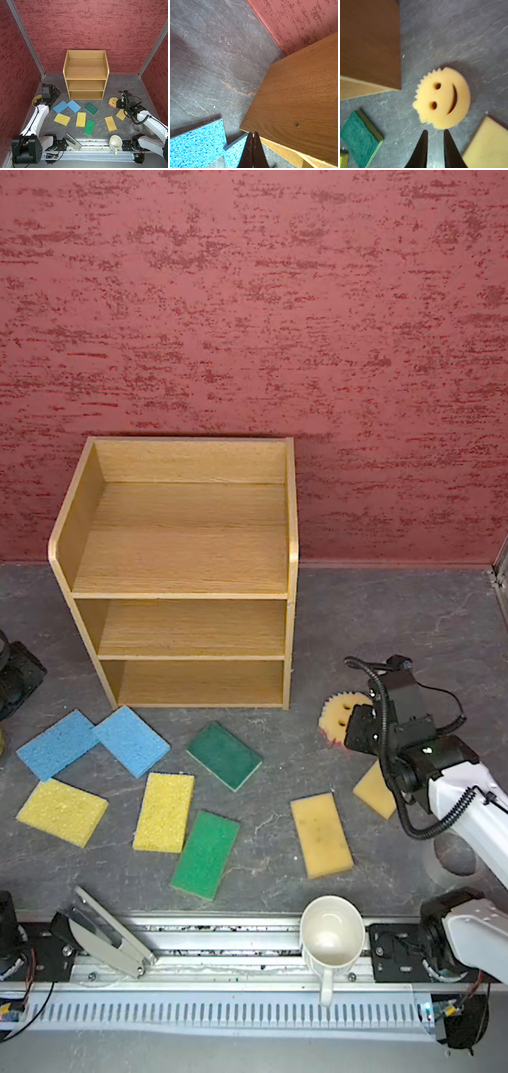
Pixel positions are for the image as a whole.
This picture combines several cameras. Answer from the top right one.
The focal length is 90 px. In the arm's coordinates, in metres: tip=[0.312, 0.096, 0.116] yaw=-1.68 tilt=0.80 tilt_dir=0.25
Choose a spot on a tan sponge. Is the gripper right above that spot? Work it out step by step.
Tan sponge: pixel (498, 143)
Going straight down, the gripper lands at: (446, 125)
Offset right in the image ≈ 0.073 m
Offset up in the image ≈ -0.023 m
Image right, in the arm's axes = (cos(yaw), sin(yaw)) = (cos(-1.68), sin(-1.68)) = (-0.109, -0.994)
Image up, in the arm's axes = (-sin(yaw), cos(yaw)) = (0.994, -0.109)
Move = offset right × image right + offset up × image up = 0.073 × (-0.109, -0.994) + (-0.023) × (0.994, -0.109) = (-0.031, -0.070) m
Target = tip + move = (0.312, 0.096) + (-0.031, -0.070) = (0.281, 0.026) m
Distance to move = √((-0.031)² + (-0.070)²) = 0.077 m
Lined up (within 0.02 m)? 0.077 ≥ 0.02, so no
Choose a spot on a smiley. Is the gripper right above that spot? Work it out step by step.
Smiley: pixel (442, 98)
Going straight down, the gripper lands at: (446, 125)
Offset right in the image ≈ -0.004 m
Offset up in the image ≈ 0.041 m
Image right, in the arm's axes = (cos(yaw), sin(yaw)) = (cos(-1.68), sin(-1.68)) = (-0.109, -0.994)
Image up, in the arm's axes = (-sin(yaw), cos(yaw)) = (0.994, -0.109)
Move = offset right × image right + offset up × image up = -0.004 × (-0.109, -0.994) + 0.041 × (0.994, -0.109) = (0.041, 0.000) m
Target = tip + move = (0.312, 0.096) + (0.041, 0.000) = (0.353, 0.096) m
Distance to move = √(0.041² + 0.000²) = 0.041 m
Lined up (within 0.02 m)? 0.041 ≥ 0.02, so no
